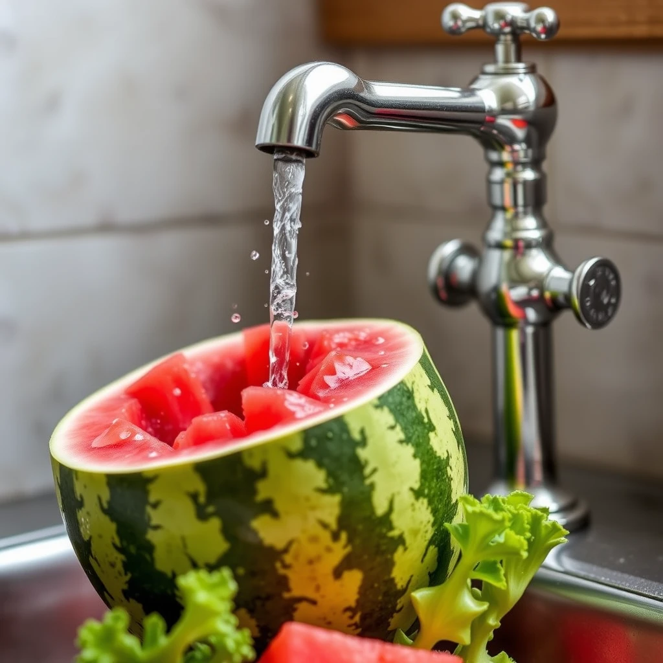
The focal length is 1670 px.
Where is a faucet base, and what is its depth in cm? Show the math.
Position in the image: (553, 502)
Opposite edges: (494, 481), (588, 517)
Size in the image = sqrt((588 - 494)**2 + (517 - 481)**2) = 101 px
Actual size ~ 6.7 cm
Distance = focal length * actual size / size in the image = 1670 * 6.7 / 101 = 110.8 cm
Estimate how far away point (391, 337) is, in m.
0.952
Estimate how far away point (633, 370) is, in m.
1.203
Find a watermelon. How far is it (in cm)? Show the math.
Position in the image: (269, 479)
Opposite edges: (57, 493), (465, 469)
Size in the image = sqrt((465 - 57)**2 + (493 - 469)**2) = 409 px
Actual size ~ 20.8 cm
Distance = focal length * actual size / size in the image = 1670 * 20.8 / 409 = 84.9 cm
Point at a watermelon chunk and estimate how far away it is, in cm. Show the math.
Position in the image: (170, 397)
Opposite edges: (169, 443), (172, 355)
Size in the image = sqrt((172 - 169)**2 + (443 - 355)**2) = 88 px
Actual size ~ 5.1 cm
Distance = focal length * actual size / size in the image = 1670 * 5.1 / 88 = 96.8 cm
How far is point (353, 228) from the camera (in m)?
1.418
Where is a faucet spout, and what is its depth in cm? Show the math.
Position in the image: (359, 108)
Opposite edges: (263, 110), (486, 104)
Size in the image = sqrt((486 - 263)**2 + (110 - 104)**2) = 223 px
Actual size ~ 12.4 cm
Distance = focal length * actual size / size in the image = 1670 * 12.4 / 223 = 92.9 cm
